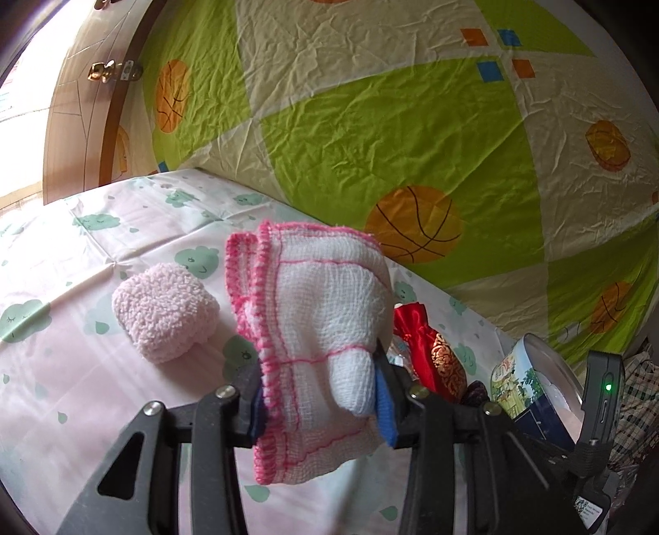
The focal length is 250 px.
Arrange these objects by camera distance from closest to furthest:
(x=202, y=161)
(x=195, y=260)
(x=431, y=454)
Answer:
1. (x=431, y=454)
2. (x=195, y=260)
3. (x=202, y=161)

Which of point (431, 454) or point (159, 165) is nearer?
point (431, 454)

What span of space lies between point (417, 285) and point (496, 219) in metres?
0.18

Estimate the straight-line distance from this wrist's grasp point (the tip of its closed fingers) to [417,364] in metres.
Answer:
0.11

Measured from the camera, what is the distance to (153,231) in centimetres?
23.9

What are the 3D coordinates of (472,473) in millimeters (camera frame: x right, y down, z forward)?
(47, 60, 50)

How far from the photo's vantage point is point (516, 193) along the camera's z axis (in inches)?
11.25

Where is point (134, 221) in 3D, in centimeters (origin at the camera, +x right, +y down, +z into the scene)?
(-22.8, -7.3, 23.7)

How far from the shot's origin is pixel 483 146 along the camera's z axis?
274 mm

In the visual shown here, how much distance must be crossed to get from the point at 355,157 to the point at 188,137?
34.5 centimetres

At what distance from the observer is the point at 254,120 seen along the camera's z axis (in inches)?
13.90

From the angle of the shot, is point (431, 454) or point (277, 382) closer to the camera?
point (431, 454)

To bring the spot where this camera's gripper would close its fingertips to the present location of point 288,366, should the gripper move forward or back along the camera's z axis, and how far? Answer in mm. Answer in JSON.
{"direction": "back", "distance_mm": 41}

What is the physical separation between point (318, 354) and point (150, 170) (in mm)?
686

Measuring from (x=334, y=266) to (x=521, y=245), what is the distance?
394 millimetres

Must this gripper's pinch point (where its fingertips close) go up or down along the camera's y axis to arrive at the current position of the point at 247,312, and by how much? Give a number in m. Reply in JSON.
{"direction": "up", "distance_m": 0.022}

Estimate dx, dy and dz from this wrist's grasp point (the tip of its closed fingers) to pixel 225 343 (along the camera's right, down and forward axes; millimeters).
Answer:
(-73, 12, 46)

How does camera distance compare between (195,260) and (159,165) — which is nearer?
(195,260)

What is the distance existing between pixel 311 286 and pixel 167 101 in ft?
1.88

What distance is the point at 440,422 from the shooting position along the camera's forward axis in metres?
0.06

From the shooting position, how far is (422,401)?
74mm

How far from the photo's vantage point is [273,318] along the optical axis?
9.6 centimetres

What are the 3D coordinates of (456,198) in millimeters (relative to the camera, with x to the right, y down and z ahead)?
(202, -125, 326)

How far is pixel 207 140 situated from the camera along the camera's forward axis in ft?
1.29

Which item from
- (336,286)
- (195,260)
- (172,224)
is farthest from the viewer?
(172,224)

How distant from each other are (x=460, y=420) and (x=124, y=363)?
186 millimetres

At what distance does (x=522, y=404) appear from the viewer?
0.19m
